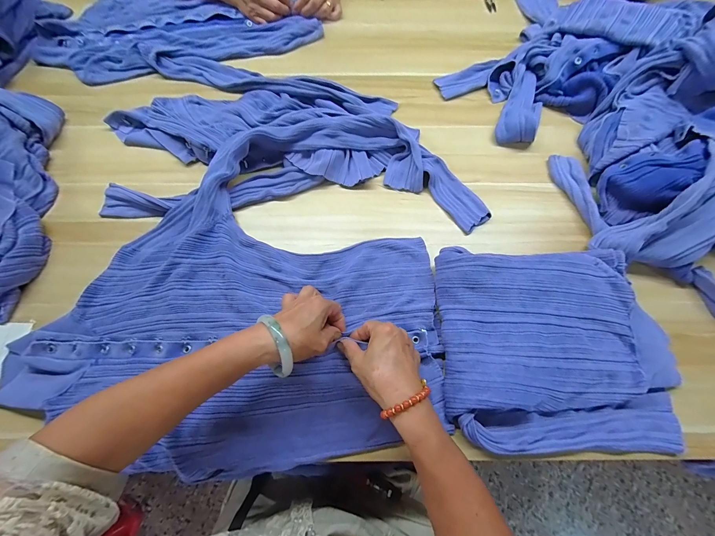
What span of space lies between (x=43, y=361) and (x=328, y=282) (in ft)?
1.271

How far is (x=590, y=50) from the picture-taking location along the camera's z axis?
1.813 ft

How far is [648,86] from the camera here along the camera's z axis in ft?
1.720

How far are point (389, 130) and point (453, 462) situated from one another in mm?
478

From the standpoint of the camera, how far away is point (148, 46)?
61.3 centimetres

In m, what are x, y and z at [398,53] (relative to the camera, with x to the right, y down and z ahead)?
(0.092, -0.481, 0.676)

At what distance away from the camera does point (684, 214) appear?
1.394 feet

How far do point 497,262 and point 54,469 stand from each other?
1.594ft

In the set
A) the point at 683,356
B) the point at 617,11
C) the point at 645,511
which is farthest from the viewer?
the point at 645,511

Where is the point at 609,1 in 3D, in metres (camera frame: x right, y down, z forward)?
(0.478, -0.505, 0.572)

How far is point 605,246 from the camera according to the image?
457mm

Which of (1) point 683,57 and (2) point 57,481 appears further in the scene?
(1) point 683,57

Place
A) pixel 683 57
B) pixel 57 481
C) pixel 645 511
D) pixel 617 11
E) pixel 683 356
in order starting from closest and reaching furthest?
1. pixel 57 481
2. pixel 683 356
3. pixel 683 57
4. pixel 617 11
5. pixel 645 511

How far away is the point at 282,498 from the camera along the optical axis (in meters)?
0.463

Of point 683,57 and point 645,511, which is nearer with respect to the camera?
point 683,57

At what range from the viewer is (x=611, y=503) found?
0.925m

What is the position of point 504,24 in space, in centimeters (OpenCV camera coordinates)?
(33.7, -55.9, 69.1)

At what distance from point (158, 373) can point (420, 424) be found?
254mm

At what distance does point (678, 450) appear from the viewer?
36.6 cm

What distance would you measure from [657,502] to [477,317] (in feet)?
3.732

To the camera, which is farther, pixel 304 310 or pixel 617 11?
pixel 617 11

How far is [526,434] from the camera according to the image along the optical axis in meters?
0.369

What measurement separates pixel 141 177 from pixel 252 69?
0.321m
